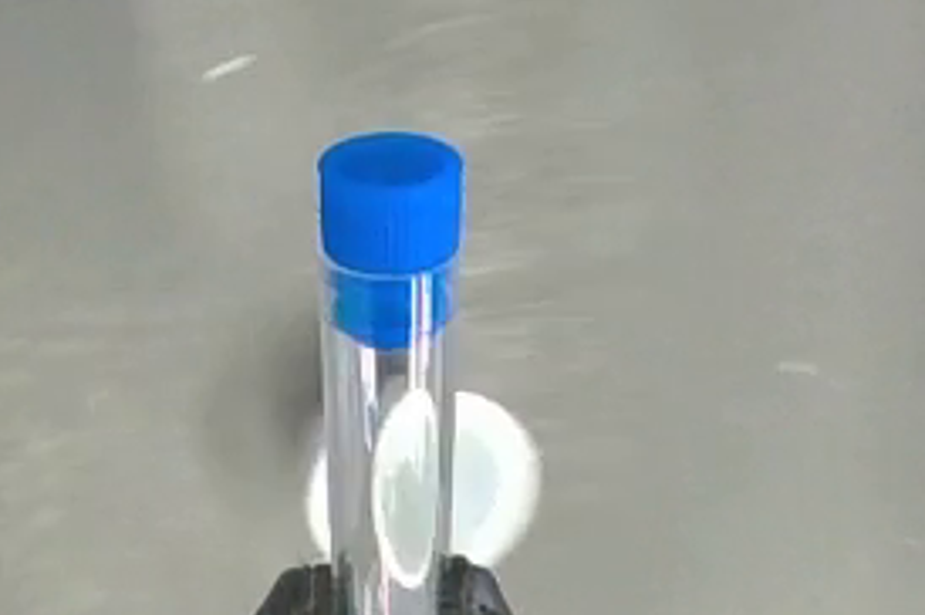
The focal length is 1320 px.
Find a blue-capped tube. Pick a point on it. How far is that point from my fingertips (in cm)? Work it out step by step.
Where the fingertips would meet: pixel (390, 601), depth ≈ 14.9 cm
Blue-capped tube: pixel (389, 190), depth ≈ 11.2 cm
Forward = object depth - fingertip depth = 11.2 - 14.9 = -3.7 cm
Right of the fingertips ≈ 0.0 cm
Down from the fingertips ≈ -3.9 cm
Straight-line distance = √(forward² + right² + down²) = √((-3.7)² + 0.0² + (-3.9)²) = 5.4 cm
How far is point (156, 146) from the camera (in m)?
0.276
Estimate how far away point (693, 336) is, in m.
0.335
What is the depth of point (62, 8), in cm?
26.2
